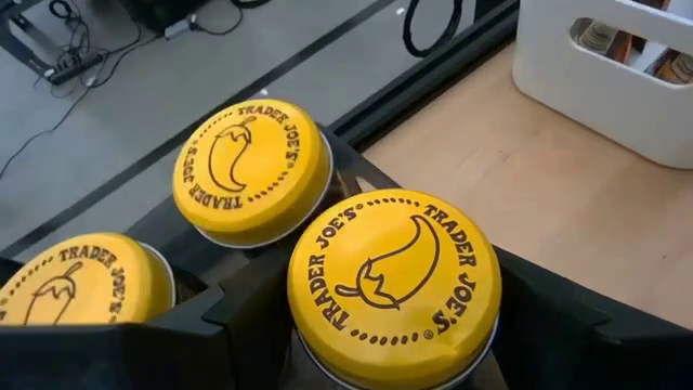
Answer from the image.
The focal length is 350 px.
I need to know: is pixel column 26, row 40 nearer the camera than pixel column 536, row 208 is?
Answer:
no
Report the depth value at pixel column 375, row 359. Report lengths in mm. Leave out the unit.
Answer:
66
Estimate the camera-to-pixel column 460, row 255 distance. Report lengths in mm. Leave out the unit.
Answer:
75
